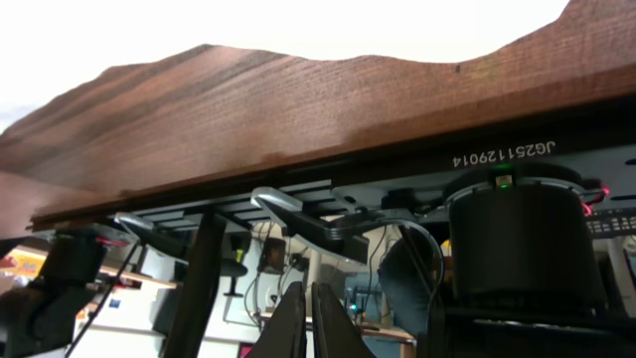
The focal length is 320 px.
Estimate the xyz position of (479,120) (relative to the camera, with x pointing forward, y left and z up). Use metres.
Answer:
(0.171, -0.088, 0.030)

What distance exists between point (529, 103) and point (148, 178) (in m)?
0.298

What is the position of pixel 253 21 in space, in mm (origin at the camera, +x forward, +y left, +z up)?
(133, 25, 65)

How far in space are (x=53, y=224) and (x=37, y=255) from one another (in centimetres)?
149.6

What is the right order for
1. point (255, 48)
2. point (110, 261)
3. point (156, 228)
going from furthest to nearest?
point (110, 261) > point (156, 228) > point (255, 48)

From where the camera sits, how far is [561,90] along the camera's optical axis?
0.477 feet

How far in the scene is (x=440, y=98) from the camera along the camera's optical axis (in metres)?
0.160

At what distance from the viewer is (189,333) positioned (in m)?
0.260

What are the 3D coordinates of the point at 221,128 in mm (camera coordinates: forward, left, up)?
(209, 61, 32)

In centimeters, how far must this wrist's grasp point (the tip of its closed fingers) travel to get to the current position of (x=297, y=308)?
2.3

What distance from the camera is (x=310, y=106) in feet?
0.585

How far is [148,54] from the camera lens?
157mm

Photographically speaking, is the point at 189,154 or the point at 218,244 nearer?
the point at 189,154

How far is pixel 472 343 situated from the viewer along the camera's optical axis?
12.6 cm

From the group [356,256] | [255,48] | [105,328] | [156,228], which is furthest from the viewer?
[105,328]

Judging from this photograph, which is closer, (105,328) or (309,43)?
(309,43)

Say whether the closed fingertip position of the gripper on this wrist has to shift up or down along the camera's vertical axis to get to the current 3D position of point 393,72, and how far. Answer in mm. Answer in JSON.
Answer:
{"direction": "up", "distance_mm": 84}

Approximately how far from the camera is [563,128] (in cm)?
15.3

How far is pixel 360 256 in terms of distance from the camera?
279 millimetres

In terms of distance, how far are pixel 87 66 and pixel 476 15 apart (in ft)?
0.615

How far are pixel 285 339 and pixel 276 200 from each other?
0.181 m

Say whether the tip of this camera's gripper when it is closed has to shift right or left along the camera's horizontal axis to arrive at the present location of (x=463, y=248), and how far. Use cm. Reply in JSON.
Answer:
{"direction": "right", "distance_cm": 7.5}

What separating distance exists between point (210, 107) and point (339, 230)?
126 mm

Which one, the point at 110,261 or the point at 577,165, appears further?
the point at 110,261

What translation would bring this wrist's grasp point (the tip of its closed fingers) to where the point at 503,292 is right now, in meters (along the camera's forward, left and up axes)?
(0.046, -0.083, -0.016)

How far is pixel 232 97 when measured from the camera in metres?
0.180

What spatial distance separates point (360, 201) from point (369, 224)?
0.102 feet
